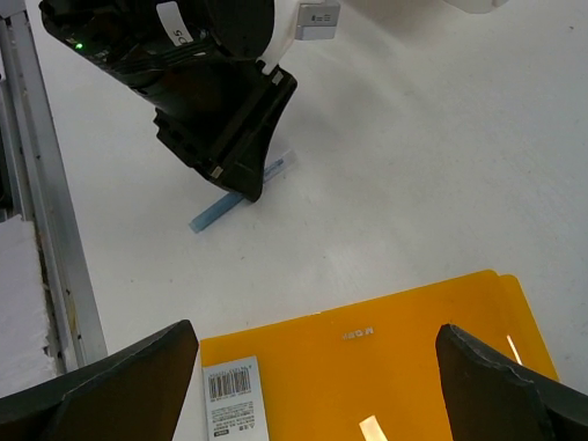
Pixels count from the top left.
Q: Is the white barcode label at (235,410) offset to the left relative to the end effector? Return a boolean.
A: True
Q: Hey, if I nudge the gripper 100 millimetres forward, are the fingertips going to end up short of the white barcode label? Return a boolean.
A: False
